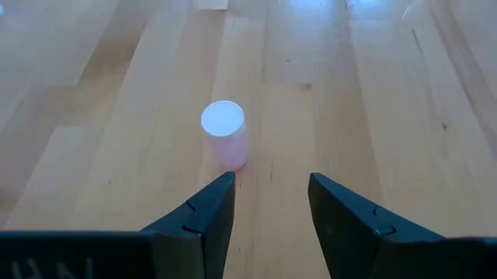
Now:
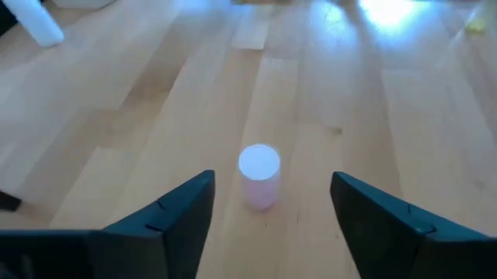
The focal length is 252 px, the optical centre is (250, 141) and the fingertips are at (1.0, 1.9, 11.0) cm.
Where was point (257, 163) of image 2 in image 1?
[221, 119]
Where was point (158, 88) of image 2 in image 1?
[117, 59]
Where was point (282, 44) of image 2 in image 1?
[246, 2]
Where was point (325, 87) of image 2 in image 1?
[293, 44]
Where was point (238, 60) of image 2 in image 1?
[201, 21]
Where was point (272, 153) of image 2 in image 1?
[236, 108]
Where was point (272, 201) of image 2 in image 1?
[243, 159]
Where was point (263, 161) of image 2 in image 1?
[227, 116]
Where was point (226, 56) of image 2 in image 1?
[188, 19]
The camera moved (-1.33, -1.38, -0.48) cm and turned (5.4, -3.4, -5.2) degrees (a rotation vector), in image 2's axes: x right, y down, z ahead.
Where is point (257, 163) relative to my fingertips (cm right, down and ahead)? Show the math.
Same point in image 1: (221, 119)
Lens distortion: small
With the camera's turn undone = (221, 119) rotated by (-5.4, 3.4, 5.2) degrees = (237, 141)
Shift in y = 141 − 163 = -22 px
Pixels from centre = 141 − 141 = 0 px
Depth = (focal length × move down − pixels from centre × move ahead) ÷ shift = (252 × (-1.38) − 0 × (-0.48)) ÷ (-22) = (-347.76 − 0) ÷ (-22) = -347.76 ÷ (-22) = 15.8 cm
Right of the camera = (x − centre x) × depth ÷ focal length = (257 − 250) × 15.8 ÷ 252 = 0.4 cm
Down from the camera = (y − centre y) × depth ÷ focal length = (163 − 141) × 15.8 ÷ 252 = 1.4 cm
From the fingertips = (right, down, depth) − fingertips = (0.4, 1.4, 15.8) − (1.0, 1.9, 11.0) = (-0.6, -0.5, 4.8) cm
Would the fingertips close on that exact spot? no
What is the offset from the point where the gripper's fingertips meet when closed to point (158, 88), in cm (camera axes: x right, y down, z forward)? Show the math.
Same point in image 1: (117, 59)
Lens distortion: small
With the camera's turn undone = (117, 59) rotated by (-5.4, 3.4, 5.2) degrees = (145, 76)
Shift in x = 145 − 158 = -13 px
Pixels from centre = 145 − 250 = -105 px
Depth = (focal length × move right − pixels from centre × move ahead) ÷ shift = (252 × (-1.33) − (-105) × (-0.48)) ÷ (-13) = (-335.16 − 50.4) ÷ (-13) = -385.56 ÷ (-13) = 29.7 cm
Right of the camera ≈ -11.0 cm
Down from the camera ≈ -6.3 cm
From the fingertips = (right, down, depth) − fingertips = (-11.0, -6.3, 29.7) − (1.0, 1.9, 11.0) = (-12.0, -8.2, 18.7) cm
Would the fingertips close on that exact spot? no
